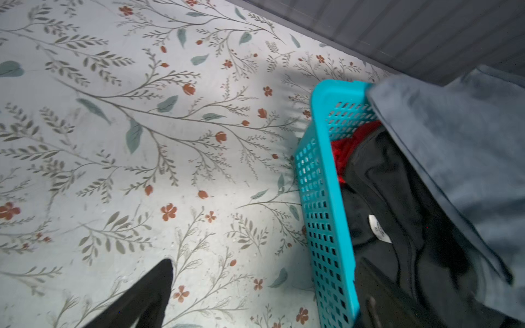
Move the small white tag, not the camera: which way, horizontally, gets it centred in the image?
Left
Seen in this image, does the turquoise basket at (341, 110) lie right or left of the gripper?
Right
